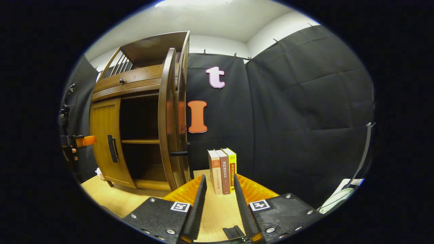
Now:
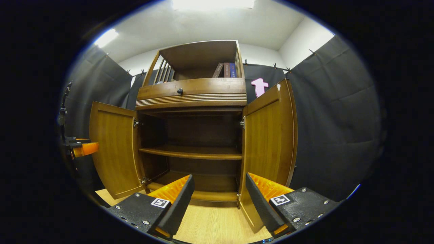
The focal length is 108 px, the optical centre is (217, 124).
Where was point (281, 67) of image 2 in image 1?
[243, 56]
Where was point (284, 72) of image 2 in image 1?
[245, 61]
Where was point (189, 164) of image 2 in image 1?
[143, 155]
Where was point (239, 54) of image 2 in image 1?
[187, 43]
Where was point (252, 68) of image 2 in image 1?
[209, 57]
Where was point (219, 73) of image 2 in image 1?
hidden
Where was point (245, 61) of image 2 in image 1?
[204, 51]
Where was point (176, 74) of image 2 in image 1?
[134, 67]
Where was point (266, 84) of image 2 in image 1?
[222, 72]
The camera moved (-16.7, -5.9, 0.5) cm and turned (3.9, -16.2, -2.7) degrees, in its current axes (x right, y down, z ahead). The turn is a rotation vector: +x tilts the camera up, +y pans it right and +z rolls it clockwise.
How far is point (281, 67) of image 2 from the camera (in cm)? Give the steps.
In image 1: (243, 56)
Lens distortion: too large to triangulate
Depth ≈ 112.3 cm
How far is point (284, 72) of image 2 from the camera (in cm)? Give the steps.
In image 1: (245, 61)
Lens distortion: too large to triangulate
Depth ≈ 112.1 cm
